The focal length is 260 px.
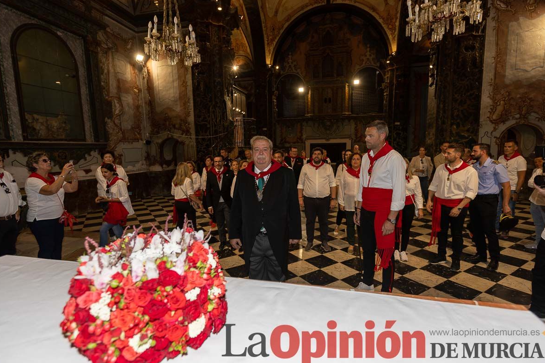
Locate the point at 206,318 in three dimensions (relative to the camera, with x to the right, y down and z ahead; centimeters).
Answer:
(-30, 63, 118)

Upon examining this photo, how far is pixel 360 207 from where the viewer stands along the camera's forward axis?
11.1 ft

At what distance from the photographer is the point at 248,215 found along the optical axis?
2.85 metres

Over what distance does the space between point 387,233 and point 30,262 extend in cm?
343

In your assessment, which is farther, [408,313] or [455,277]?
[455,277]

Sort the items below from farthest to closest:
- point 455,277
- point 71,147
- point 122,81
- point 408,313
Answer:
point 122,81, point 71,147, point 455,277, point 408,313

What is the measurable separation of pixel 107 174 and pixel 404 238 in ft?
17.9

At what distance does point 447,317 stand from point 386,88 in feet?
59.7

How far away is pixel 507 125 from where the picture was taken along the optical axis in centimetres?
933

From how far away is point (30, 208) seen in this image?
11.6ft

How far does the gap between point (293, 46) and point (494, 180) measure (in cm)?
1810

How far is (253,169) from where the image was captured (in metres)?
2.93

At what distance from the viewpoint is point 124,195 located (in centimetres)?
469

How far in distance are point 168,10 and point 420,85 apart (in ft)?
49.5

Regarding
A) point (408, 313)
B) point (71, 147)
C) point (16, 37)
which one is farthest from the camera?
point (71, 147)

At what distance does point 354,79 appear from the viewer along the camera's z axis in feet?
60.4

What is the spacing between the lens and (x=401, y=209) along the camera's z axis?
2840mm

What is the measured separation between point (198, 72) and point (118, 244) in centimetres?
1105

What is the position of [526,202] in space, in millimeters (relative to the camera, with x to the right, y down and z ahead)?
(8937, 755, 9186)

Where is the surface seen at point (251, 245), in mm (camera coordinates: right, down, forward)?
(-235, 705, 2858)

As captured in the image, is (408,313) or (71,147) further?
(71,147)

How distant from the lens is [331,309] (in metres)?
1.54

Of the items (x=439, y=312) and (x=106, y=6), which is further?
(x=106, y=6)
